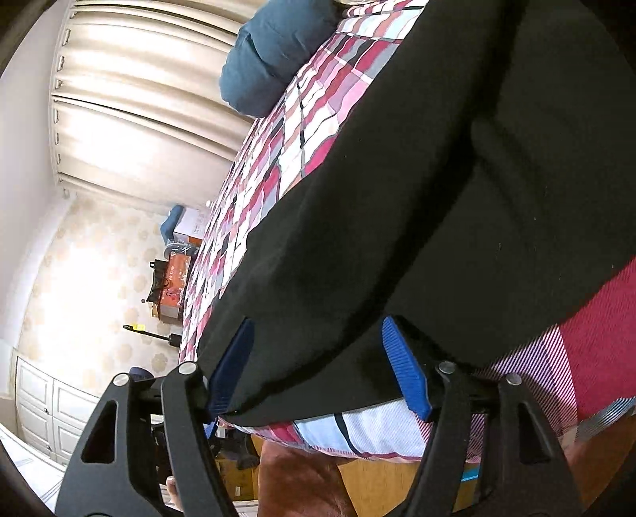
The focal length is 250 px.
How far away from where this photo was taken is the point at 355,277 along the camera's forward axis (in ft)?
0.439

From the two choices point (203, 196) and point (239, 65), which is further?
point (203, 196)

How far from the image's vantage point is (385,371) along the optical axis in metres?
0.110

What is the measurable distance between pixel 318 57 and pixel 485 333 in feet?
2.318

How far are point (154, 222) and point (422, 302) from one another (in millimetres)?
2768

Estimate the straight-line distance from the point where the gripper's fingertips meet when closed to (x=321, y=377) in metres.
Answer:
0.045

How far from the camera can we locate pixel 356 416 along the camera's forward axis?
121 millimetres

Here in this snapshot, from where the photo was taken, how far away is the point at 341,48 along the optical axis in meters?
0.361

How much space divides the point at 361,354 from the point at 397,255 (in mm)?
58

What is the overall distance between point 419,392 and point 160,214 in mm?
2780

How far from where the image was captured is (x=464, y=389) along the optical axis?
0.062 m

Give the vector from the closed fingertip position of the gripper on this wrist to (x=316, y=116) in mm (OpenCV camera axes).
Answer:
(-6, -246, 192)

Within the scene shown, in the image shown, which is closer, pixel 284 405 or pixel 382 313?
pixel 382 313

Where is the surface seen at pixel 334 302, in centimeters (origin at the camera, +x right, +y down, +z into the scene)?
(0.9, 2.7, 14.6)

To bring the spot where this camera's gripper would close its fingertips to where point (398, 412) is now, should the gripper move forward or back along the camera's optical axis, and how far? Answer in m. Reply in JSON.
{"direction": "back", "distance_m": 0.031}

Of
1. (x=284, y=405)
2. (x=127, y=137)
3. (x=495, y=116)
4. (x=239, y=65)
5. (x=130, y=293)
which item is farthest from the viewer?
(x=130, y=293)

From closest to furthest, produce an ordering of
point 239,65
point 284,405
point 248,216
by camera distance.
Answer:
point 284,405
point 248,216
point 239,65

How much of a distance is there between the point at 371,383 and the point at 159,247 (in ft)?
8.561

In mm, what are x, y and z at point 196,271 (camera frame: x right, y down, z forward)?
(-632, 68, 1152)

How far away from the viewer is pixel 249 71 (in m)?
0.601

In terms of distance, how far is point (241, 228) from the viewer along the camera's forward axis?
0.491m

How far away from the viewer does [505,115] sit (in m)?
0.073

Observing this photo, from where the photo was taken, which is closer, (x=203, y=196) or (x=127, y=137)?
(x=127, y=137)

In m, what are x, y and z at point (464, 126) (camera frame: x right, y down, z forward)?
(0.071, -0.064, 0.092)

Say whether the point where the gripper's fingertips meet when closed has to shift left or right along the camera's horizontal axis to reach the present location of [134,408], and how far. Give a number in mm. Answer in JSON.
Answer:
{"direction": "left", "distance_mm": 66}

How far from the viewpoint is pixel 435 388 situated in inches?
2.64

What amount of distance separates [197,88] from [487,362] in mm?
1815
